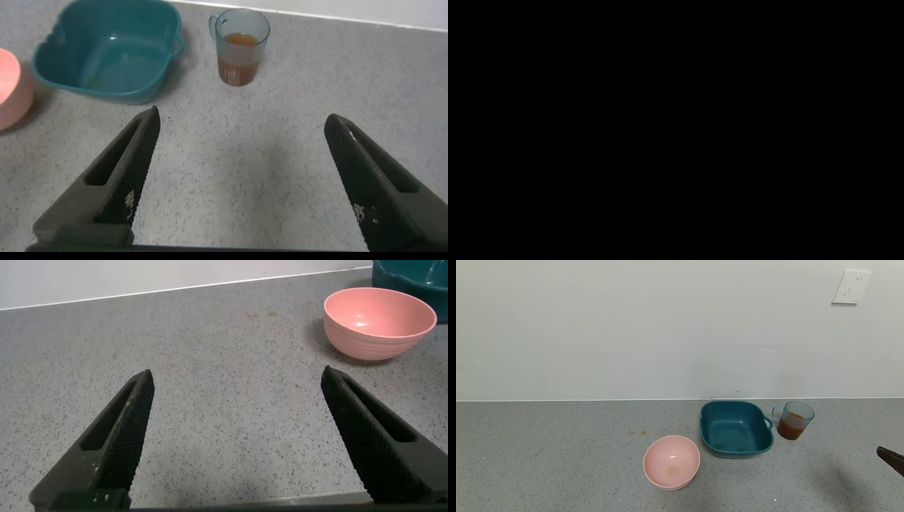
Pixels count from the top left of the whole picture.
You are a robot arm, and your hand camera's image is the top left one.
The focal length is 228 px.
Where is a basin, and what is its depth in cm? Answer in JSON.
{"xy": [112, 48], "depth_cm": 45.3}
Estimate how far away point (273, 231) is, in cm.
31.7
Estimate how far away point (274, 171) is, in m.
0.356
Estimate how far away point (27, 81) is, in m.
0.356
